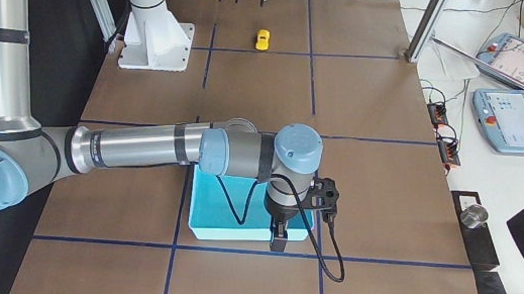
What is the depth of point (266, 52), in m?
1.47
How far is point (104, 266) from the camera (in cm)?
99.4
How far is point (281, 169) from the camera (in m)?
0.58
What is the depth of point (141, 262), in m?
1.00
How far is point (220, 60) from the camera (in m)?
1.45
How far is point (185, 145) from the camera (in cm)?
71.1
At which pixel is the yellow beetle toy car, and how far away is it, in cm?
(263, 40), 147.0 cm
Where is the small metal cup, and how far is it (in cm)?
(474, 215), 108.7 cm
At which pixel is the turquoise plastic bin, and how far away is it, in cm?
(222, 208), 107.3 cm
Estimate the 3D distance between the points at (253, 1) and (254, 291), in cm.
123.5
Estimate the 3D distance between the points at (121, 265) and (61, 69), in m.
0.74
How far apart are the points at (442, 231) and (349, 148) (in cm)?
35.8
